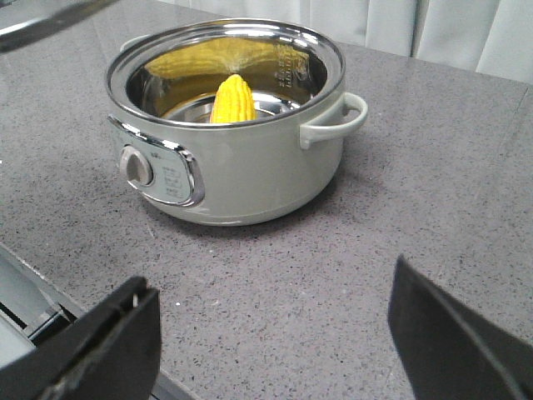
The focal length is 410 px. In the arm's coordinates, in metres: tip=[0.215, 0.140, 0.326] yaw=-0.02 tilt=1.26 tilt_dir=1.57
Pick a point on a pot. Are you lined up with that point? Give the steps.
Pot: pixel (245, 172)
Going straight down, the gripper lands: below the picture
Error right in the picture ≈ -0.027 m
Error up in the picture ≈ 0.217 m
Picture right, in the arm's axes = (cos(yaw), sin(yaw)) = (cos(-0.02), sin(-0.02)) = (1.000, -0.020)
Picture up, in the arm's axes = (-sin(yaw), cos(yaw)) = (0.020, 1.000)
Move = error right · picture right + error up · picture up = -0.027 · (1.000, -0.020) + 0.217 · (0.020, 1.000) = (-0.023, 0.218) m
Goal = tip + move = (0.215, 0.140) + (-0.023, 0.218) = (0.192, 0.358) m
Length of the move = √((-0.023)² + 0.218²) = 0.219 m
Lined up (within 0.02 m)? 0.219 ≥ 0.02, so no
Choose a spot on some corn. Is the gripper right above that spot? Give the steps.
Corn: pixel (234, 102)
Going straight down, the gripper lands: below the picture
Error right in the picture ≈ -0.043 m
Error up in the picture ≈ 0.329 m
Picture right, in the arm's axes = (cos(yaw), sin(yaw)) = (cos(-0.02), sin(-0.02)) = (1.000, -0.020)
Picture up, in the arm's axes = (-sin(yaw), cos(yaw)) = (0.020, 1.000)
Move = error right · picture right + error up · picture up = -0.043 · (1.000, -0.020) + 0.329 · (0.020, 1.000) = (-0.036, 0.330) m
Goal = tip + move = (0.215, 0.140) + (-0.036, 0.330) = (0.179, 0.470) m
Length of the move = √((-0.036)² + 0.330²) = 0.332 m
Lined up (within 0.02 m)? 0.332 ≥ 0.02, so no
